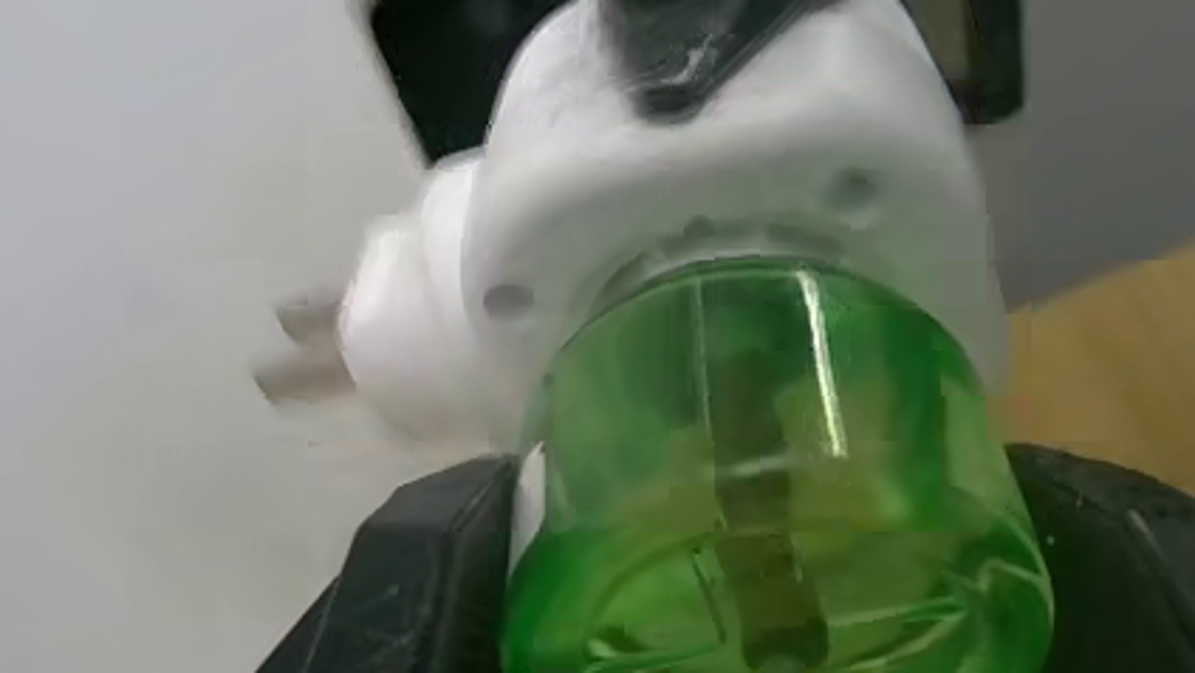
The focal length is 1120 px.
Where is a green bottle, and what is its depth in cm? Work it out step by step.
Location: (778, 595)
Opposite edges: (538, 531), (1032, 531)
Apparent span = 1032 - 538 = 494 px
True span ≈ 3.5 cm
Distance = focal length · true span / apparent span = 1120 · 3.5 / 494 = 7.9 cm
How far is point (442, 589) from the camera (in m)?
0.07
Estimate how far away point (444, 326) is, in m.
0.11
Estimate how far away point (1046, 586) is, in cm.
7.8
